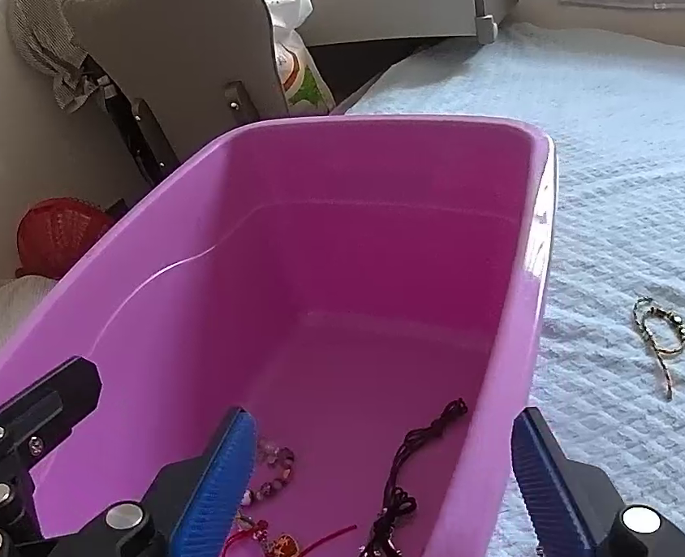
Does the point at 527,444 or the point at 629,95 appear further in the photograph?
the point at 629,95

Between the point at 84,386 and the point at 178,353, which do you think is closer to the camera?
the point at 84,386

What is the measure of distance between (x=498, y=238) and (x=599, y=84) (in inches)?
25.45

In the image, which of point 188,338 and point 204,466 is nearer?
point 204,466

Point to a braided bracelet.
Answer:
[664,331]

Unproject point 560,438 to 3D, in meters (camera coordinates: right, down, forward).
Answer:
(0.154, 0.114, 0.318)

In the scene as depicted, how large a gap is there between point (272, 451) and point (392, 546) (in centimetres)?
11.8

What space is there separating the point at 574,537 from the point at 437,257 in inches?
12.25

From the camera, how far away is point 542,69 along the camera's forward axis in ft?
2.824

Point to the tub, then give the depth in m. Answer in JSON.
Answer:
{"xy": [534, 278], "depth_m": 0.186}

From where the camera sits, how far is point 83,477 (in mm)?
263

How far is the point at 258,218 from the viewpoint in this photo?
403mm

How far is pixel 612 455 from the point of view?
29.6cm

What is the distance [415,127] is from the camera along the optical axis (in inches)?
12.67

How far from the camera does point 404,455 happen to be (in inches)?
13.19

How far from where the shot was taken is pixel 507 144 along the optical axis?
29.6 cm

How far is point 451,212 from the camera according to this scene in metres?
0.347

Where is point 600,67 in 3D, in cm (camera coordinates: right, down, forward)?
(50.4, -43.0, 83.9)

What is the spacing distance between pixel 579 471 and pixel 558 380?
0.300 m
